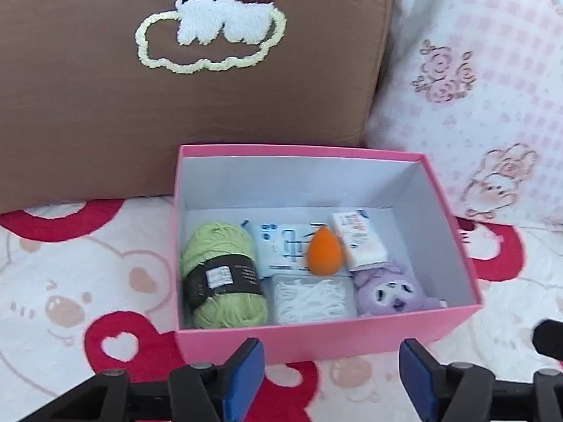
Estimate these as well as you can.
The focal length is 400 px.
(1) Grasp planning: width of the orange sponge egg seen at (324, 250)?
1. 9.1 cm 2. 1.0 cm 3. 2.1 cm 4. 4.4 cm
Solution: 4
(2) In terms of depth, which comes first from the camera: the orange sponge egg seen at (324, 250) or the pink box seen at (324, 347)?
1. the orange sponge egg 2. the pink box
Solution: 2
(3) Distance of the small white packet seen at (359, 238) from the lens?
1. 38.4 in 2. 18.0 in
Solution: 2
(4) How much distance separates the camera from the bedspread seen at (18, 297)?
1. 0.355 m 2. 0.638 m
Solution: 1
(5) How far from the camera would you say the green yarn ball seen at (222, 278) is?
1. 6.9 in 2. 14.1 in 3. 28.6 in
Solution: 2
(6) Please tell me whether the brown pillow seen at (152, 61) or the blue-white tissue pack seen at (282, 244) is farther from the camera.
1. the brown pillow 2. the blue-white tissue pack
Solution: 2
